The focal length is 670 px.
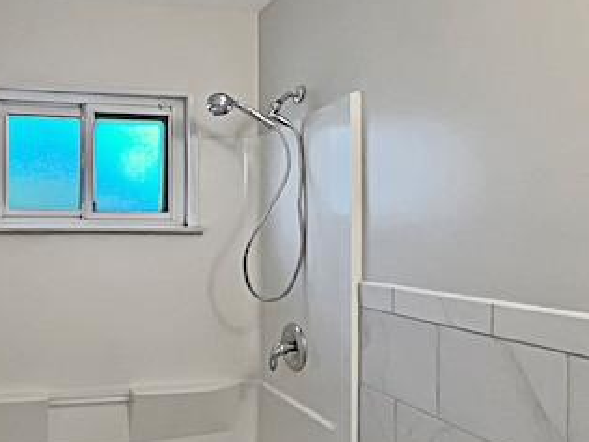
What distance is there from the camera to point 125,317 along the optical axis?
239 centimetres

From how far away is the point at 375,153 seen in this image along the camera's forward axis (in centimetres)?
177

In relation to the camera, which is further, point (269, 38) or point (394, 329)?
point (269, 38)

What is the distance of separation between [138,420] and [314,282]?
87 centimetres

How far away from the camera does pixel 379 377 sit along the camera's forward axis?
170 cm

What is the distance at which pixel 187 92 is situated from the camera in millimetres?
2505

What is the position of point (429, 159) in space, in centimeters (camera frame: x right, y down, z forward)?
(29, -13, 155)

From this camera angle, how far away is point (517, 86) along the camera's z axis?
1.31m

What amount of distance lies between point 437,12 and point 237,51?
1.19 m

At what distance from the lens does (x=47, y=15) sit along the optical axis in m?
2.33

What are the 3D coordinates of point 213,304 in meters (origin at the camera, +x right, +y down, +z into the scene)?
(-0.31, 0.32, 2.52)

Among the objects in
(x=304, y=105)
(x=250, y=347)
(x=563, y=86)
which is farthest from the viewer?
(x=250, y=347)

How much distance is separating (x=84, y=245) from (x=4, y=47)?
2.47ft

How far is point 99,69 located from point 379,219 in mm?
1250

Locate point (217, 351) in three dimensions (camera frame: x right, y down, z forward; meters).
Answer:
(-0.30, 0.50, 2.52)

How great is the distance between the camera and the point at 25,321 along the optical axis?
88.7 inches

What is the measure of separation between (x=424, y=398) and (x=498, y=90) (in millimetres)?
666

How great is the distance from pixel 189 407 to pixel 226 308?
0.40 metres

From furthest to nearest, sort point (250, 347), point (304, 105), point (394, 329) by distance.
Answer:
point (250, 347) → point (304, 105) → point (394, 329)

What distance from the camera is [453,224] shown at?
147cm

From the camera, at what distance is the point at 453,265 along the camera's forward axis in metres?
1.46

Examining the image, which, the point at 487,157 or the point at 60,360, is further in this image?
the point at 60,360

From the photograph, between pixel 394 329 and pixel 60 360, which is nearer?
pixel 394 329
